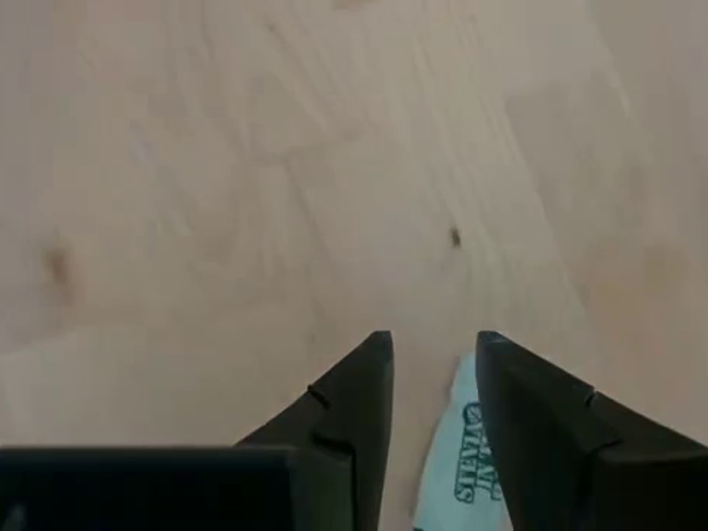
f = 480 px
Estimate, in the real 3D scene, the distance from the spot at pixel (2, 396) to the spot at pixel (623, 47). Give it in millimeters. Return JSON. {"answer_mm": 244}
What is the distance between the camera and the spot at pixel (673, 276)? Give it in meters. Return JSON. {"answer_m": 0.163}
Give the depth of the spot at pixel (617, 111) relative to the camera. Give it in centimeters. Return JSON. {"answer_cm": 17.0}
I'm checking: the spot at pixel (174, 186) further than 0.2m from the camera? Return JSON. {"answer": false}
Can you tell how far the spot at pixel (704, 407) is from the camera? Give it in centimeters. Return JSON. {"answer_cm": 15.7}
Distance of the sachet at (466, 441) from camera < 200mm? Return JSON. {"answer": true}
